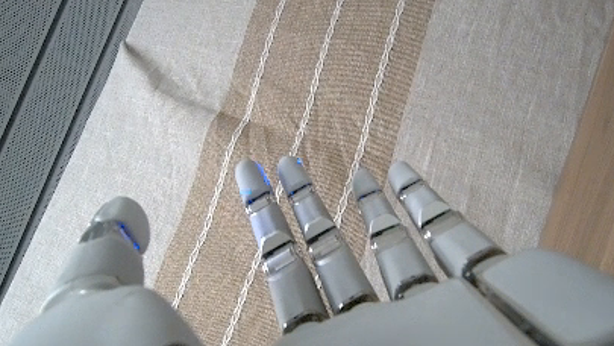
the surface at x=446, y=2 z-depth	588 mm.
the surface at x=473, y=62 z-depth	552 mm.
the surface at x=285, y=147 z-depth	586 mm.
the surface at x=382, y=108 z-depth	571 mm.
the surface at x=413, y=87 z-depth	567 mm.
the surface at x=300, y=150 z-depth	579 mm.
